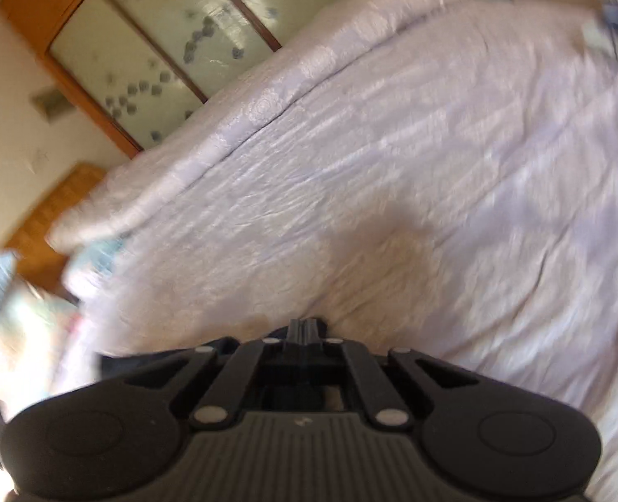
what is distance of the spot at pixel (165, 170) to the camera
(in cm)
93.9 cm
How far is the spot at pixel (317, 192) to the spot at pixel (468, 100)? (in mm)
242 mm
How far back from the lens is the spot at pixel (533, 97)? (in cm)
25.3 cm
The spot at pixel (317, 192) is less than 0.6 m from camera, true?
yes
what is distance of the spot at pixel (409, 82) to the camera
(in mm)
454 mm
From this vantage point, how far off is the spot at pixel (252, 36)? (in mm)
1674 mm
